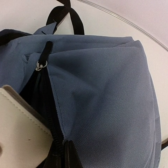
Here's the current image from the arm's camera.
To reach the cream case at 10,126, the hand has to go left.
